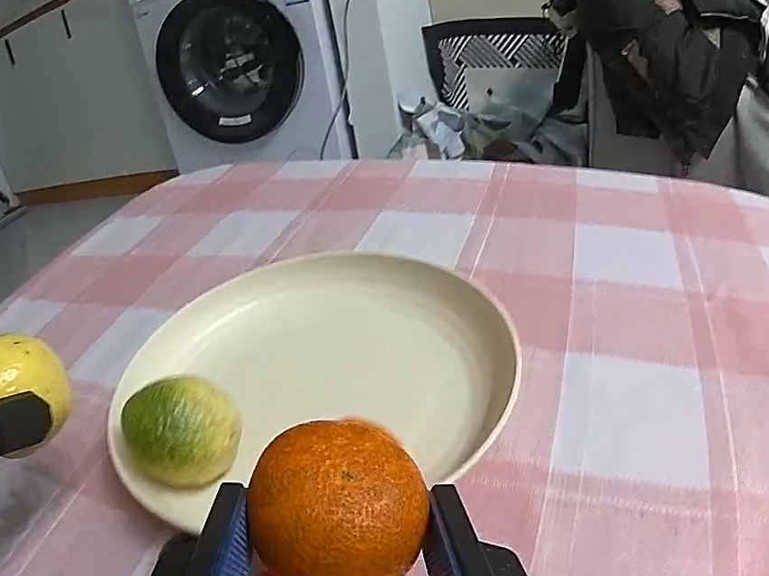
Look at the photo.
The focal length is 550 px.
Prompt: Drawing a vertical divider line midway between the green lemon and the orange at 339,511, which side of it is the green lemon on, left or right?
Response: left

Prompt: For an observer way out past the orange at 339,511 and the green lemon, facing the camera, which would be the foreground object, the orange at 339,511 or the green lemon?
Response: the green lemon

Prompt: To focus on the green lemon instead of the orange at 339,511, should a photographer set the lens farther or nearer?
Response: farther

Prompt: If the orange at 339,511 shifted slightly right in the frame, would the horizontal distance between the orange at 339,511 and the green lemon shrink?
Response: no

